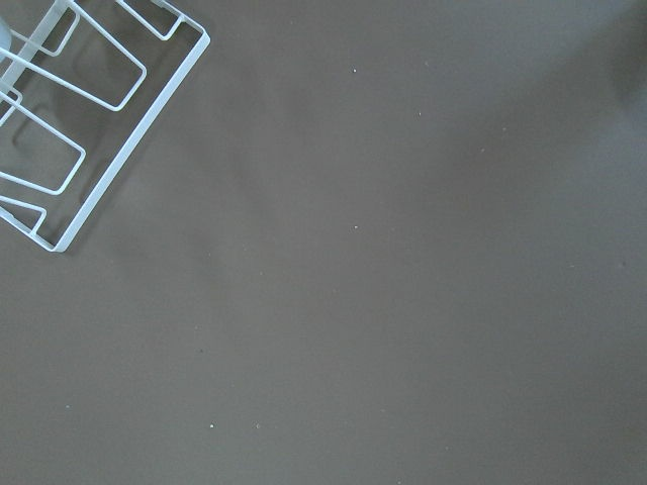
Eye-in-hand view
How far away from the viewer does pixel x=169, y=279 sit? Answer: 397 millimeters
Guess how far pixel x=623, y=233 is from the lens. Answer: 377 millimeters
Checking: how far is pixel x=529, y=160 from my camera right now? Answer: 386 millimeters
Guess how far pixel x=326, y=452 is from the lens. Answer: 379 millimeters
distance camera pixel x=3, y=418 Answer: 397 millimeters
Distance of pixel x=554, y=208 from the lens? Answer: 382 millimeters
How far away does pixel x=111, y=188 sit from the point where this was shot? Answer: 406 millimeters
